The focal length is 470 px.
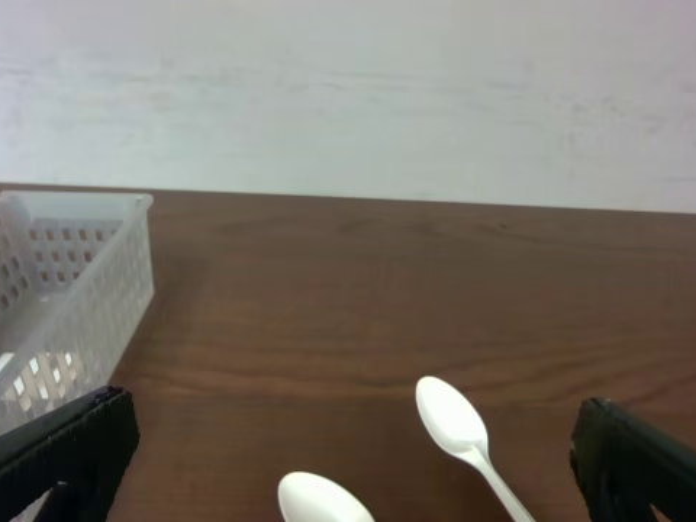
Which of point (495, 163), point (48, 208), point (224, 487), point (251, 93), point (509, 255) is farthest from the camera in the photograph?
point (495, 163)

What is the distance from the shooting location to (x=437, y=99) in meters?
0.553

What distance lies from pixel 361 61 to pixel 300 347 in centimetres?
34.0

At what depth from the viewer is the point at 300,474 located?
271 millimetres

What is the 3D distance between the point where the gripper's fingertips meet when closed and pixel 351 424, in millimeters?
228

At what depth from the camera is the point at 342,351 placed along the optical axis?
372 millimetres

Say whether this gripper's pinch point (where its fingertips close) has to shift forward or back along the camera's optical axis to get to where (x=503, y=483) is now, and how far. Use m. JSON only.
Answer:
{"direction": "forward", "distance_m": 0.178}

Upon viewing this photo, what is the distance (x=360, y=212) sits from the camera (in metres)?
0.592

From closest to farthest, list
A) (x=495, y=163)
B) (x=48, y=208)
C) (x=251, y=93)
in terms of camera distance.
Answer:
1. (x=48, y=208)
2. (x=251, y=93)
3. (x=495, y=163)

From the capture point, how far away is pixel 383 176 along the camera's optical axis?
60.6 centimetres

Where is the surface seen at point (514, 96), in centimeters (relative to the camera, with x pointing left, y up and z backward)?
(-19.5, 19.4, -54.9)

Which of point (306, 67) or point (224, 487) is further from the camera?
point (306, 67)

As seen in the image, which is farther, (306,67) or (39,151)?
(39,151)

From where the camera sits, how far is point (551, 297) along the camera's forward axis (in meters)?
0.443

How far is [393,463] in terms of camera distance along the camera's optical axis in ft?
0.941

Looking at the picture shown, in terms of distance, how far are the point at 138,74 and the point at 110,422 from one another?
0.555 meters

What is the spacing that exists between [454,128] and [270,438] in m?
0.426

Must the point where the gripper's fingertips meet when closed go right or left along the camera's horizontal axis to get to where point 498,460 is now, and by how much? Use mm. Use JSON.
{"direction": "right", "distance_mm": 93}

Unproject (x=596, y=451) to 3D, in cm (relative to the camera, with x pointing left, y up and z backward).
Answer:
(-4.6, -3.6, -8.7)

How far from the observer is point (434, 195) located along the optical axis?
2.032 feet

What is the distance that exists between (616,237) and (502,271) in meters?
0.186

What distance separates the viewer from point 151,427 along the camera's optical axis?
0.304 m

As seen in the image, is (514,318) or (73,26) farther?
(73,26)

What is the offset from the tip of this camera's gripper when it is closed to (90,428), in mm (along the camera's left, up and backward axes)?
(46, 5, 12)

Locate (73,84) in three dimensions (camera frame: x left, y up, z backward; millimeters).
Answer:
(325, 209, -554)

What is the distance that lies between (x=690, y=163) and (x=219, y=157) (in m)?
0.596

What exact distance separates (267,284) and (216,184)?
9.05 inches
